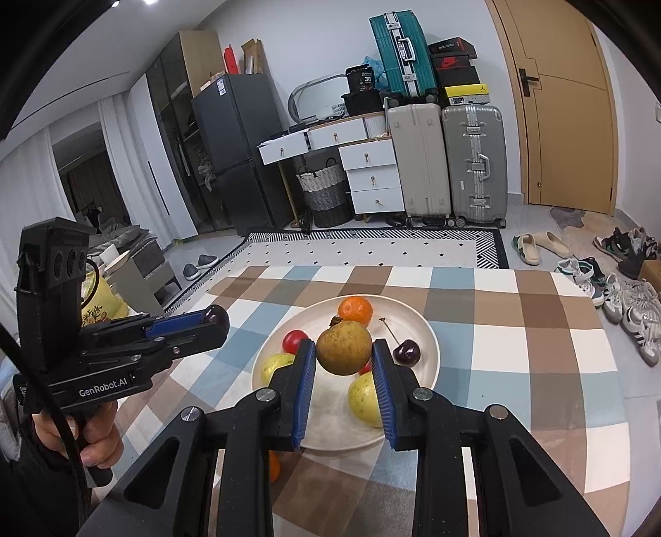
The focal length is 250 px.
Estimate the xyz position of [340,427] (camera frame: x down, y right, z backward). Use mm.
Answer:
(129, -2, -208)

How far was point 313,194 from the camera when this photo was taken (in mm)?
1696

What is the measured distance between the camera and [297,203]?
198.1 cm

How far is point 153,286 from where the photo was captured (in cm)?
140.4

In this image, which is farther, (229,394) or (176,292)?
(176,292)

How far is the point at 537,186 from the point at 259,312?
202.4 centimetres

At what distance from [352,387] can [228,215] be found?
247.5 cm

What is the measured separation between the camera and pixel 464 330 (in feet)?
0.872

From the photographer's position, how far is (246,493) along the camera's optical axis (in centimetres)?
4.1

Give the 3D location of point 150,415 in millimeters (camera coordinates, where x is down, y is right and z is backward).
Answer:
(184, -275, -247)

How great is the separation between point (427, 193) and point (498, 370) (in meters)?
1.390

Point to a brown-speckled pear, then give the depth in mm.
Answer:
(344, 348), 113 mm

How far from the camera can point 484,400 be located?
7.53 inches

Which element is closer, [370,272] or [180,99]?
[370,272]

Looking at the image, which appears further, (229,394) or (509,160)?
(509,160)

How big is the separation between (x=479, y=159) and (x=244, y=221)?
6.234 feet

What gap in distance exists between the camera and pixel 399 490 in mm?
149

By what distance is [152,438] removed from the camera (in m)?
0.216
